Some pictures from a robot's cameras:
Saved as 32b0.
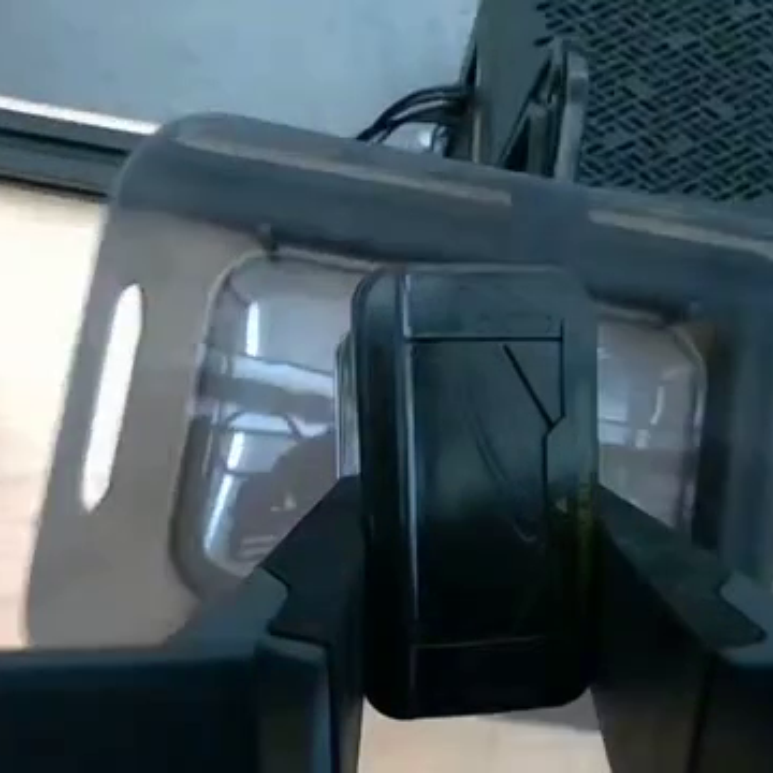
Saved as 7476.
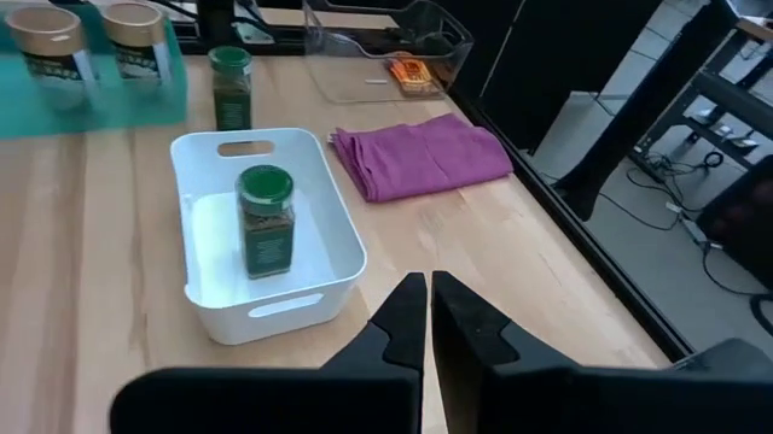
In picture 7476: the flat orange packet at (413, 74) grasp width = 5 cm.
